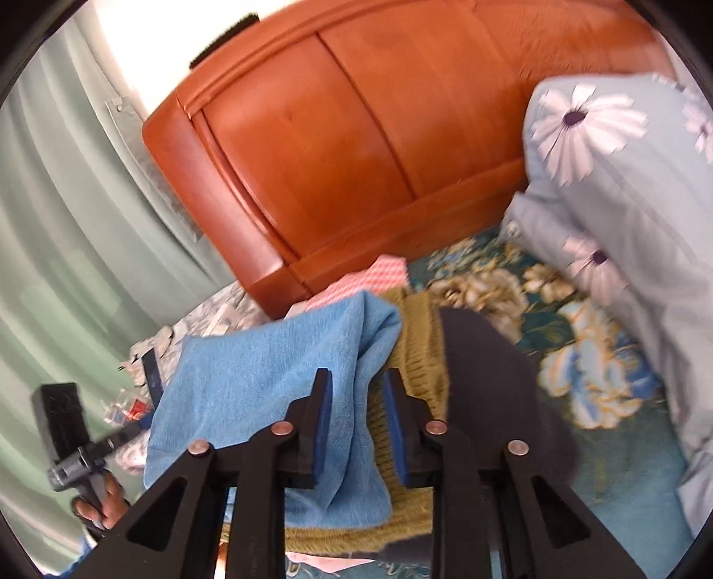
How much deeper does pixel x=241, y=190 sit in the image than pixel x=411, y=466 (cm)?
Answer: roughly 39.9 centimeters
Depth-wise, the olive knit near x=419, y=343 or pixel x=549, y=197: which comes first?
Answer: the olive knit near x=419, y=343
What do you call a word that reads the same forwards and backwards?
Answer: A palindrome
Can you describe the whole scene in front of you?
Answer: You are looking at a bed with a glossy reddish-brown wooden headboard and a teal floral sheet, with pale green curtains to the left. A pile of folded fabric in blue, mustard and dark tones sits in front of your black gripper jaws. Grey bedding with daisies is on the right, and someone's hand is visible at the lower left holding a black device.
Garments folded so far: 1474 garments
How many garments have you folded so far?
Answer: You have folded 1474 garments so far.
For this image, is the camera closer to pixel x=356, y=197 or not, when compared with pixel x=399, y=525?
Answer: no
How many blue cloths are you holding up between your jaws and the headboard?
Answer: There is one blue cloth.
